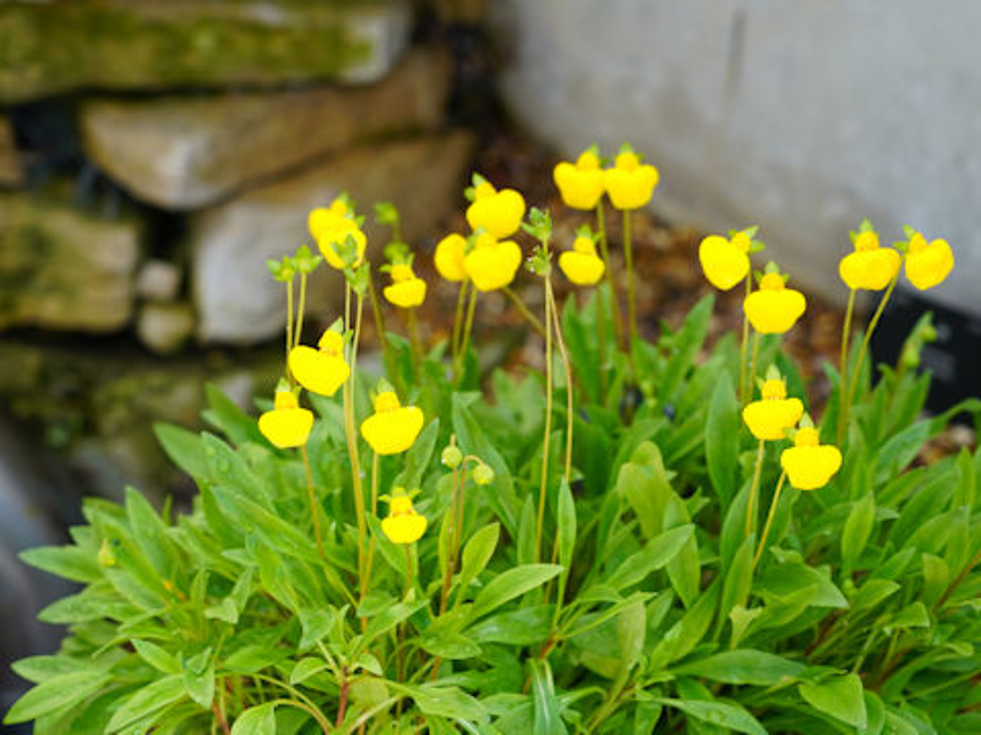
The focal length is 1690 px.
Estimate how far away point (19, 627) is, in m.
1.02
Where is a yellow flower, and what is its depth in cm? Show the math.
Location: (319, 364)
Edges: (307, 388), (338, 333)
Apparent size = sqrt((338 - 307)^2 + (388 - 333)^2) = 63 px
Actual size ≈ 1.9 cm
Depth = focal length * actual size / apparent size = 1690 * 1.9 / 63 = 51.0 cm
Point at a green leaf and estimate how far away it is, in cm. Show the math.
Location: (724, 439)
Edges: (724, 372), (724, 507)
Apparent size = 507 - 372 = 135 px
Actual size ≈ 5.0 cm
Depth = focal length * actual size / apparent size = 1690 * 5.0 / 135 = 62.6 cm
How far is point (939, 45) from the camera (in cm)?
97.2
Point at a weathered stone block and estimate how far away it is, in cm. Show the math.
Location: (252, 129)
Edges: (92, 158), (444, 96)
Apparent size = sqrt((444 - 92)^2 + (158 - 96)^2) = 357 px
Actual size ≈ 24.0 cm
Depth = focal length * actual size / apparent size = 1690 * 24.0 / 357 = 113.6 cm
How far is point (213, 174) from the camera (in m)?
1.13
